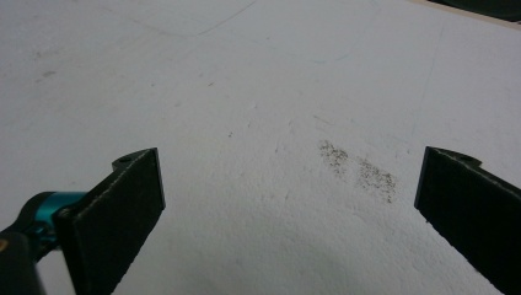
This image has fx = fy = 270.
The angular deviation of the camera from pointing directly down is 40 degrees.
